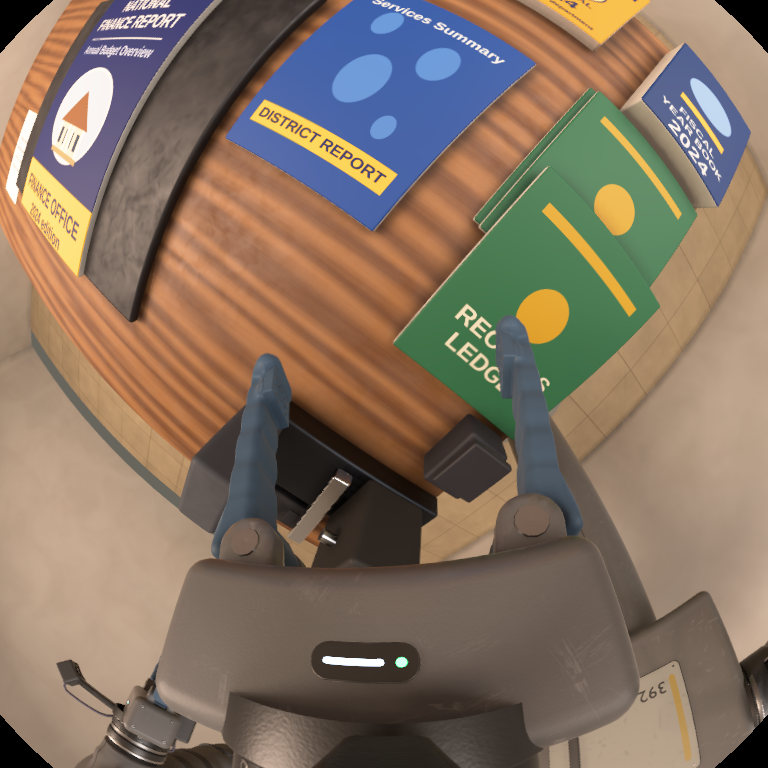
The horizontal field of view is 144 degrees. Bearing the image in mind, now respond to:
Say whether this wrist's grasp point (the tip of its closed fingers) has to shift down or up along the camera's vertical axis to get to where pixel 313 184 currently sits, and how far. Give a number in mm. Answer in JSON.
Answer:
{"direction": "up", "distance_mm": 219}

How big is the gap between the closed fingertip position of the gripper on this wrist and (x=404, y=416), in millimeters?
258

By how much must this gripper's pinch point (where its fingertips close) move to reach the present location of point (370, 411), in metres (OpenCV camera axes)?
(-0.021, 0.055, 0.252)

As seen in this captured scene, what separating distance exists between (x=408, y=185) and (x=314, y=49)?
0.251 m

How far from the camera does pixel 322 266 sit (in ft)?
1.160

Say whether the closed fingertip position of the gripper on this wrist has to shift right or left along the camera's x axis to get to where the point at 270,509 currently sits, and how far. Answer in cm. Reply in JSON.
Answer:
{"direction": "left", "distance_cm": 4.4}

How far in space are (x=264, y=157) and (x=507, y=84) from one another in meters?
0.313

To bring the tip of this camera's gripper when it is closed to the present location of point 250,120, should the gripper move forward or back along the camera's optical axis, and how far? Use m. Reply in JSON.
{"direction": "forward", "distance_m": 0.089}

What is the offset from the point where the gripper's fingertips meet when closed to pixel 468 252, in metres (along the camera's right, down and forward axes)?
(0.097, -0.138, 0.150)

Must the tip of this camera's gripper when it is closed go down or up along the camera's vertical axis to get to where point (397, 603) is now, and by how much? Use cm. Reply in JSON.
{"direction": "down", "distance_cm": 5.6}

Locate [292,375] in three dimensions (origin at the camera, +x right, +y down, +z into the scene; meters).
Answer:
(-0.130, -0.012, 0.421)

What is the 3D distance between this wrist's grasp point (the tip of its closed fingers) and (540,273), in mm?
227

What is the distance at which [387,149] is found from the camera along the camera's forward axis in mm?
275

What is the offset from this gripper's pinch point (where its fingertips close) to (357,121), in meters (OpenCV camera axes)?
(-0.033, -0.289, 0.086)

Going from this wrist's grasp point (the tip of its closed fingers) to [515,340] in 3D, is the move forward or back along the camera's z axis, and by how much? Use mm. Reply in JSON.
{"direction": "back", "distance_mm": 34}

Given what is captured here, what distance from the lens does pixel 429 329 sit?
1.146 feet

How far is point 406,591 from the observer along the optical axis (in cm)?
4.8

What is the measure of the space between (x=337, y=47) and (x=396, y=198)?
0.245m

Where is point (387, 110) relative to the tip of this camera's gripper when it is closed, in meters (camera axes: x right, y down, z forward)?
(0.002, -0.299, 0.077)

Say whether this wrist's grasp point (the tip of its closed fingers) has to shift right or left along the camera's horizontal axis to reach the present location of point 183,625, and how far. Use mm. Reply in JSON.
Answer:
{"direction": "left", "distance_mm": 46}
